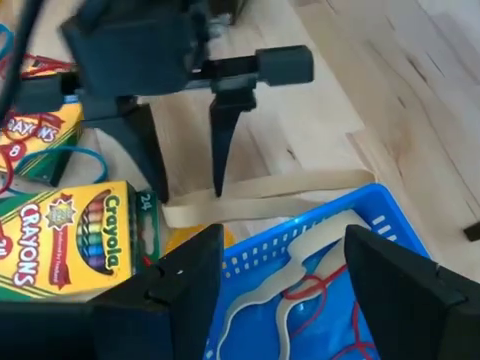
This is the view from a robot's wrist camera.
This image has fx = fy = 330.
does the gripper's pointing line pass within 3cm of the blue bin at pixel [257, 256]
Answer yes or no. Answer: No
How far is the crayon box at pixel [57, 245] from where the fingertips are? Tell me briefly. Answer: approx 18.1cm
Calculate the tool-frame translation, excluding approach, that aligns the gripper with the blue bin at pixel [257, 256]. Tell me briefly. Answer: You'd move 0.9cm to the left and 6.8cm down.
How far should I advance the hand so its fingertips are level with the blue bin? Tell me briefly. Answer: Roughly 9.1cm ahead of the tips.
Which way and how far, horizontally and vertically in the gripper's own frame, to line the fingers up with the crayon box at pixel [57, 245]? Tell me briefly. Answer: Shift 14.4cm to the left and 6.1cm down.
